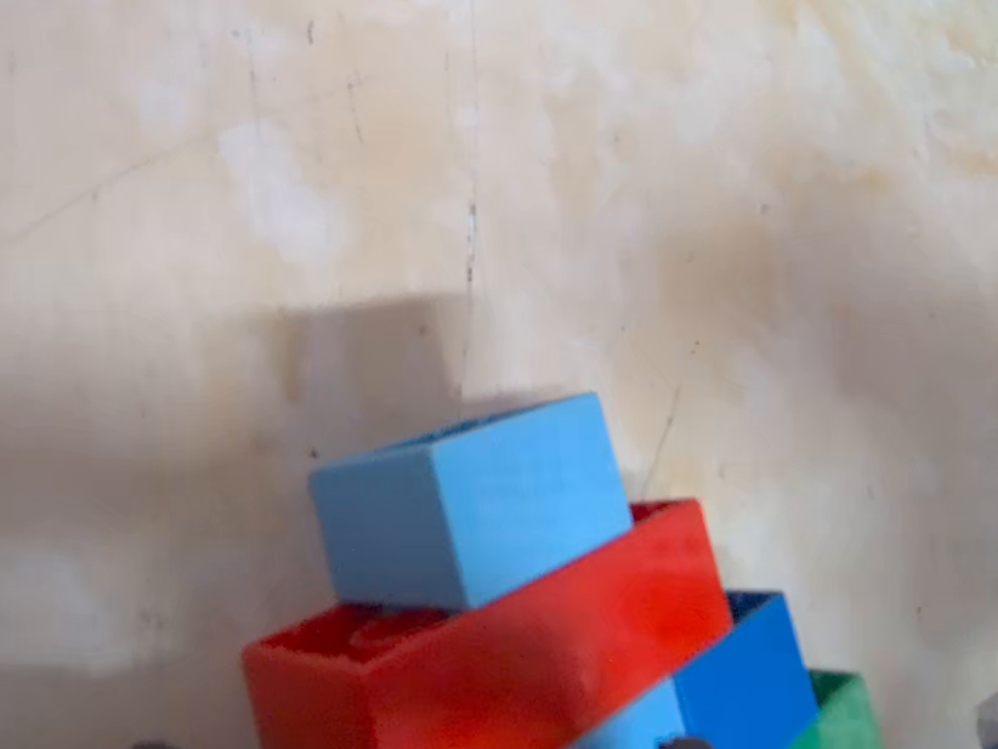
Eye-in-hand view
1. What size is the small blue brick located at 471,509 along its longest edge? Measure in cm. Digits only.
4.3
